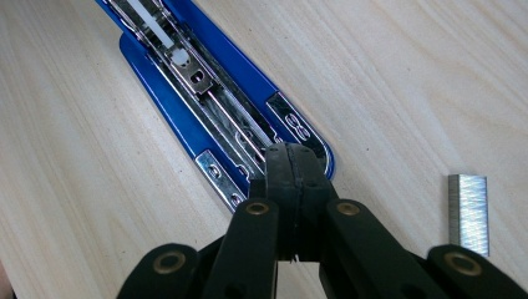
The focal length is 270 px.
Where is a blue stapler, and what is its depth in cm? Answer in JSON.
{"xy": [229, 115], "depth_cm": 13.1}
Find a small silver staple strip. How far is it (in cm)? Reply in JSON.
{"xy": [468, 186], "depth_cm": 12.3}
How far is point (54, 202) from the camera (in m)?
0.15
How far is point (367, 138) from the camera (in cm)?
13.8
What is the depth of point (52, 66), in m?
0.16
